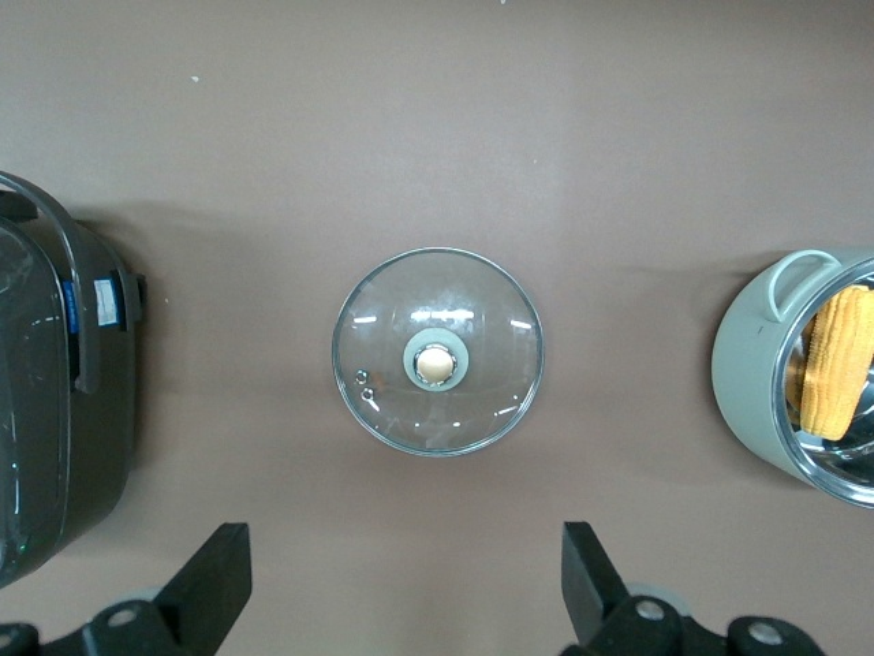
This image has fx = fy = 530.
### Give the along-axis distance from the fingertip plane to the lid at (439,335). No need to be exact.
I'd say 0.42 m.

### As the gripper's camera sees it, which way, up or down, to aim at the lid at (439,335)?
Needs to go up.

